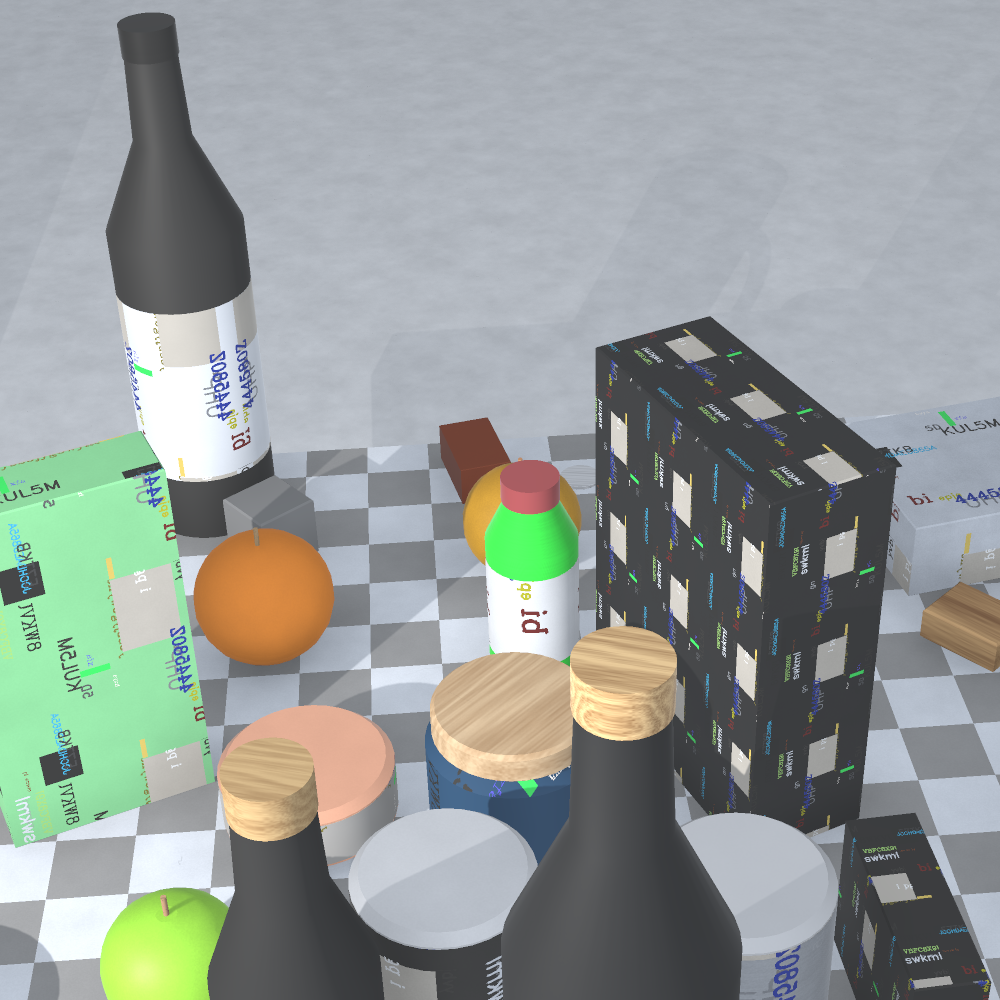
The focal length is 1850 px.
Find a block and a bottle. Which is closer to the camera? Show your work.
Block: at (470, 452), depth ≈ 112.0 cm
Bottle: at (185, 294), depth ≈ 100.7 cm
Depths: 100.7 < 112.0
Closer: bottle
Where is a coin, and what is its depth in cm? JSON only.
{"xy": [580, 476], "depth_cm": 113.6}
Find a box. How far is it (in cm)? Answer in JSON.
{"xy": [901, 918], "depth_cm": 73.7}
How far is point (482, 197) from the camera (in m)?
3.120
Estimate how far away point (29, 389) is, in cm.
264.0
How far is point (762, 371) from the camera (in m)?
0.838
